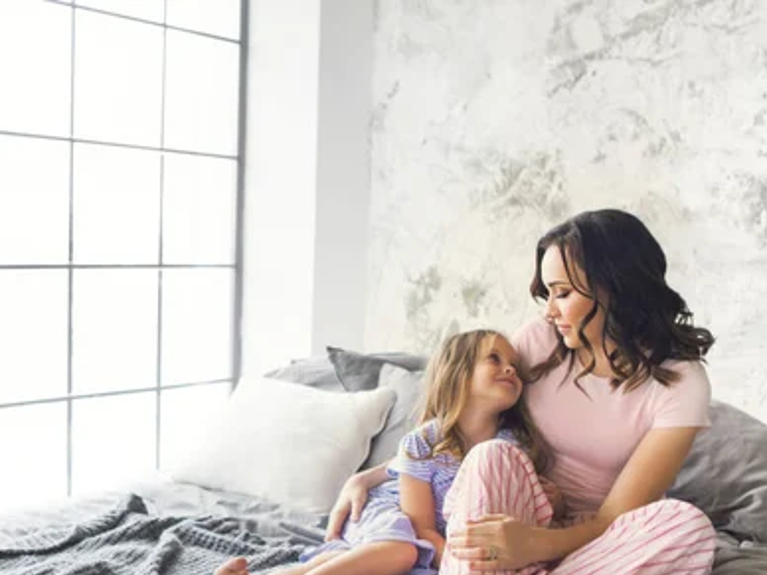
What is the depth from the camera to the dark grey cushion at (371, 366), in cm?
303.1
